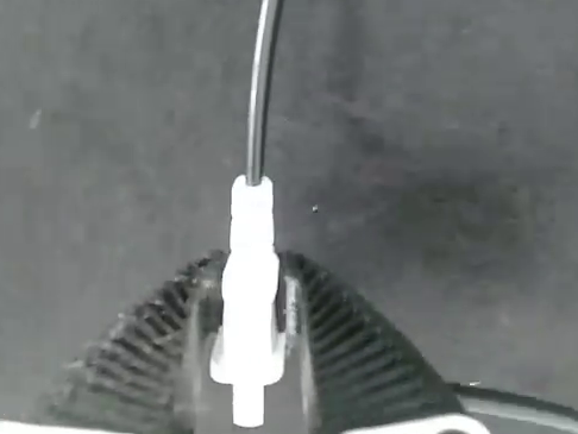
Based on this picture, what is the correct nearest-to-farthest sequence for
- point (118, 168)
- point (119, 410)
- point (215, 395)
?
point (119, 410) → point (118, 168) → point (215, 395)

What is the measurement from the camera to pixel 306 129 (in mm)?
129

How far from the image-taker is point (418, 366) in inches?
3.69

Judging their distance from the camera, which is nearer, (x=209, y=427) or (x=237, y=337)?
(x=237, y=337)

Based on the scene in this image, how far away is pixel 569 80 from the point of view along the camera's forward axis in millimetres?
117

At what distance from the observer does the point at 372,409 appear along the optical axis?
0.086 meters

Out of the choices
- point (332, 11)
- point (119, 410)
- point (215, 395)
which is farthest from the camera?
point (215, 395)

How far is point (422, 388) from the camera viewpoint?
0.294 feet

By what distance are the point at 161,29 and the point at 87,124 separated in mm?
32

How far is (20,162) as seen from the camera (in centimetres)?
14.0

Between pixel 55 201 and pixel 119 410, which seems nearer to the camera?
pixel 119 410

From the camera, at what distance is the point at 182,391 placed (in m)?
0.091

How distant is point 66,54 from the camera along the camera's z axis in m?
0.122

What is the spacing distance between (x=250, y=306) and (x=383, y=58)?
0.201ft

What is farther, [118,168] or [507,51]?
[118,168]

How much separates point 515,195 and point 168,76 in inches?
3.51

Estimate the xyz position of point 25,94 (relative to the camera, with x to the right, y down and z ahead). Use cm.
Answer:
(-6.3, -2.9, 12.8)

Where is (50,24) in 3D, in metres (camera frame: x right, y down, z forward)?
(-0.053, -0.043, 0.118)

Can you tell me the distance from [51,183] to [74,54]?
3.8 centimetres

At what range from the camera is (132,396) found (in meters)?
0.087

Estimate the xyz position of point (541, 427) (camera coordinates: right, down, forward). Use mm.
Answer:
(84, 70, 185)

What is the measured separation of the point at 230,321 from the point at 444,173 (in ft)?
0.206
